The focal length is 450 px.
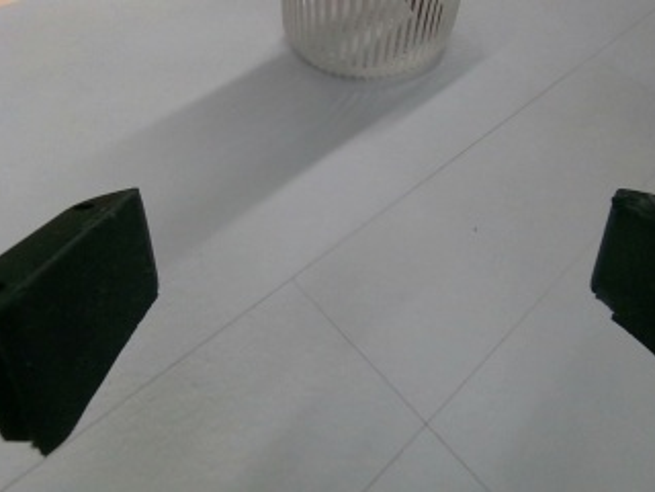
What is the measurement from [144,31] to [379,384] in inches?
11.39

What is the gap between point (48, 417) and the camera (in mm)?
63

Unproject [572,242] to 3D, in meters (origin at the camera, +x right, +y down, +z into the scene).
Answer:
(0.140, -0.002, 0.248)

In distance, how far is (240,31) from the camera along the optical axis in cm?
32.7

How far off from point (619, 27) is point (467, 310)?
0.314 metres

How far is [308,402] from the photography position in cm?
19.6

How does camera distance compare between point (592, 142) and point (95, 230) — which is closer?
point (95, 230)

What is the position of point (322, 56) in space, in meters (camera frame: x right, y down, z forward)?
(-0.003, -0.125, 0.293)

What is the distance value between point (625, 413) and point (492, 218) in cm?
11.7

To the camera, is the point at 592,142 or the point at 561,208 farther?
the point at 592,142

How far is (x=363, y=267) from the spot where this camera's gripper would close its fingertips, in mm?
126

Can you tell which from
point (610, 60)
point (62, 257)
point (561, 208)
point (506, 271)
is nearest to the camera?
point (62, 257)

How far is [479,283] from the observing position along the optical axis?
230 mm

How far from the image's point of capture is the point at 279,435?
0.188 metres

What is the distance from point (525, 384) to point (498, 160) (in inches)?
5.50

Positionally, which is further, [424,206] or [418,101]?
[418,101]

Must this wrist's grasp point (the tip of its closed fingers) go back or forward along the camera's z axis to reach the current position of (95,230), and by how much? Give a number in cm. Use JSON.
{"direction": "back", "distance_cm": 3.6}

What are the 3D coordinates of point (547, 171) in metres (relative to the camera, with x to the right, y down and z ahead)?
(0.140, -0.047, 0.275)

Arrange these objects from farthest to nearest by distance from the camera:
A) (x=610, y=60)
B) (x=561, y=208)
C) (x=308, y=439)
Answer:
(x=610, y=60) → (x=561, y=208) → (x=308, y=439)

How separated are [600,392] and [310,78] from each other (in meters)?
0.253

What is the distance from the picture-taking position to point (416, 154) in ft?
0.902

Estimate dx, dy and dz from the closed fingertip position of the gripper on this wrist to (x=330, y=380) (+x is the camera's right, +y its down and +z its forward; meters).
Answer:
(-0.008, 0.065, 0.094)

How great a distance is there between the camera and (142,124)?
0.899 feet

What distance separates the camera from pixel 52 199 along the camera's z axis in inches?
9.53

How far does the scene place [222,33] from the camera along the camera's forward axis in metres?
0.324

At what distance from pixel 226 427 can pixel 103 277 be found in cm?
13.5

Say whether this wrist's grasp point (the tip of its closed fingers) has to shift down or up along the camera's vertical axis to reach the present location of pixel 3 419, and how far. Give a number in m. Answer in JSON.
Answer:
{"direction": "down", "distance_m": 0.028}
